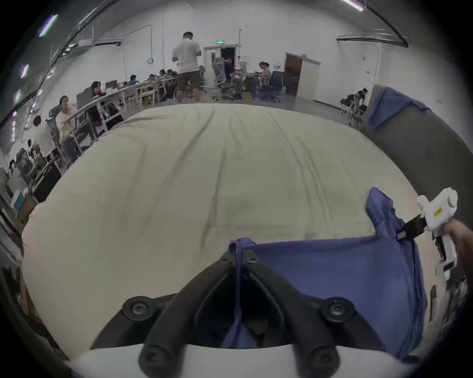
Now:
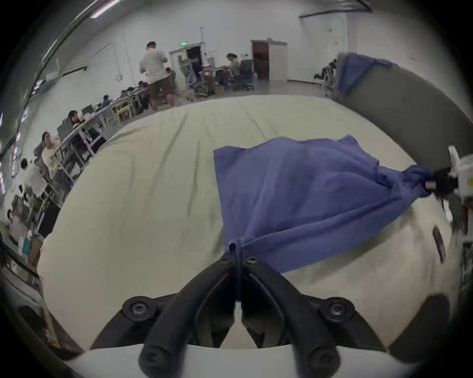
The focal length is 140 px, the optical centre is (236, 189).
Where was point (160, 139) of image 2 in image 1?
[180, 133]
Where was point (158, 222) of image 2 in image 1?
[162, 237]
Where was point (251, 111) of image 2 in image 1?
[282, 126]
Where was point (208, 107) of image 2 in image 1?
[237, 111]
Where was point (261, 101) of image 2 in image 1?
[292, 117]
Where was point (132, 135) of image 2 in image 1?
[150, 121]
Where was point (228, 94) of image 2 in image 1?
[254, 102]
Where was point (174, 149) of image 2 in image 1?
[194, 149]
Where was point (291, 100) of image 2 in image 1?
[322, 123]
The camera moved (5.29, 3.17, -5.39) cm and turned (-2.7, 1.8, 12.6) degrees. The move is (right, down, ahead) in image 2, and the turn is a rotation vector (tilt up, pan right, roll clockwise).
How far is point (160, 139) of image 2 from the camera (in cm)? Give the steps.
Match in image 1: (180, 133)
Lens distortion: too large to triangulate
Depth by eye ≈ 54.4 cm
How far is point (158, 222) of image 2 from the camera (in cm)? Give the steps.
Match in image 1: (162, 237)
Lens distortion: too large to triangulate
Depth by eye ≈ 27.5 cm
